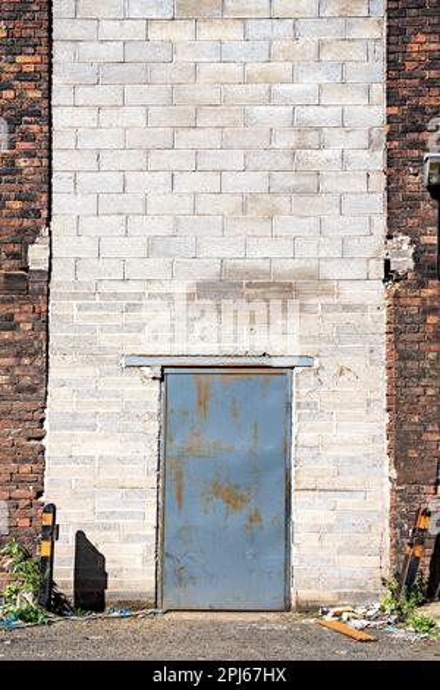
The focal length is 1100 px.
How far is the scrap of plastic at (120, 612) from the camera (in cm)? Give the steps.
Edges: (108, 611), (132, 614)
True size ≈ 21.7 cm
Apparent size = √((132 − 108)² + (614 − 611)²) = 24 px
Distance from the camera = focal length × true size / apparent size = 1100 × 21.7 / 24 = 994.6 cm
